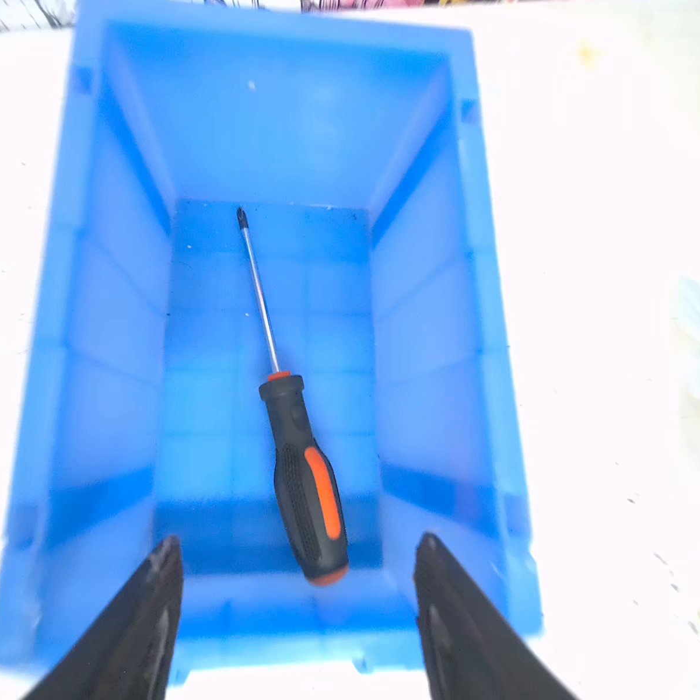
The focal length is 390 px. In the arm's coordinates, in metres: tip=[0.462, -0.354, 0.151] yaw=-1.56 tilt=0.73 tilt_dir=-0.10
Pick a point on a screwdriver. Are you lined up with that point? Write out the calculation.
Screwdriver: pixel (303, 478)
Spot straight below the gripper: (276, 504)
Error right in the picture ≈ 0.013 m
Error up in the picture ≈ 0.013 m
Picture right, in the arm's axes = (cos(yaw), sin(yaw)) = (cos(-1.56), sin(-1.56)) = (0.011, -1.000)
Picture up, in the arm's axes = (-sin(yaw), cos(yaw)) = (1.000, 0.011)
Move = error right · picture right + error up · picture up = 0.013 · (0.011, -1.000) + 0.013 · (1.000, 0.011) = (0.013, -0.013) m
Target = tip + move = (0.462, -0.354) + (0.013, -0.013) = (0.475, -0.367) m
Length of the move = √(0.013² + (-0.013)²) = 0.018 m
Lined up (within 0.02 m)? 0.018 < 0.02, so yes
